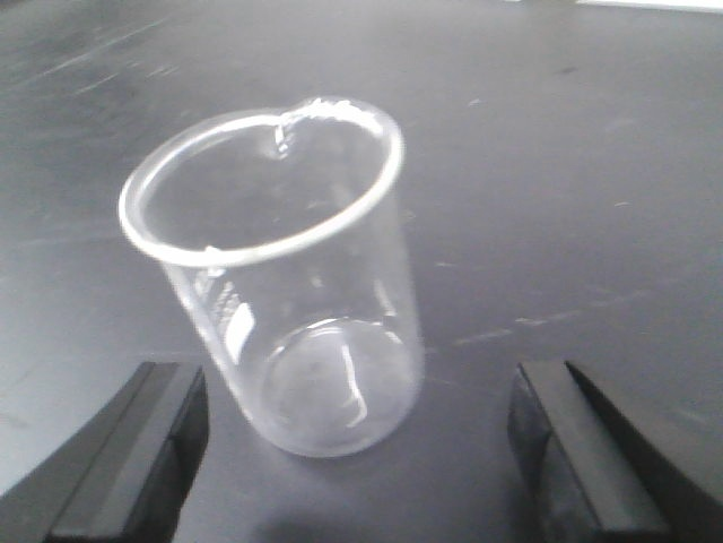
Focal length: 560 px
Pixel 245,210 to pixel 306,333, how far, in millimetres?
A straight line from pixel 245,210 to pixel 306,333 would be 42 mm long.
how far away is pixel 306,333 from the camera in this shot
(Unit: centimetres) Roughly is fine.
The camera is separated from pixel 306,333 by 14 cm.
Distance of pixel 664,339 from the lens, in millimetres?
The distance between the lens and pixel 664,339 is 161 mm.
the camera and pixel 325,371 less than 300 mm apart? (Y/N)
Y
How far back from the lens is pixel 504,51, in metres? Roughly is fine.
The z-distance from the camera to pixel 504,51 is 0.34 m.
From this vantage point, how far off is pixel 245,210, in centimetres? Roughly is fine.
Relative to the camera, pixel 245,210 sits at a depth of 16 cm.
